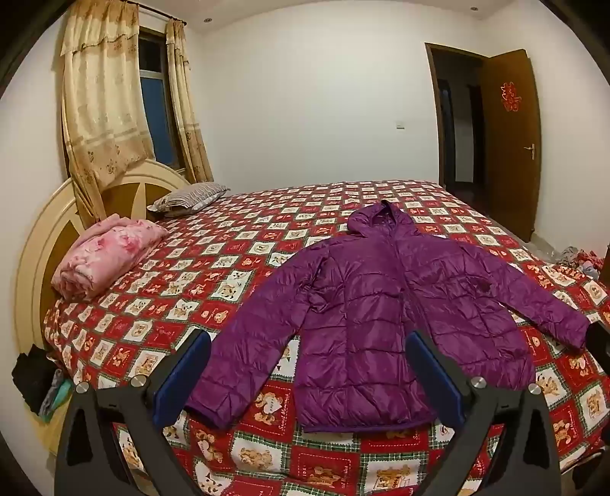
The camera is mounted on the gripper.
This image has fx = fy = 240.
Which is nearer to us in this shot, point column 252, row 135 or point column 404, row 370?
point column 404, row 370

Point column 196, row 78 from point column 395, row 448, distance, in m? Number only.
2.83

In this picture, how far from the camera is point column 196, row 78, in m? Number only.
1.63

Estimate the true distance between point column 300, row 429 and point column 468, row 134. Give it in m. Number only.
4.22

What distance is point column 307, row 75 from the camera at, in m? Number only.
1.68

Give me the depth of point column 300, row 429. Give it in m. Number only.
0.26

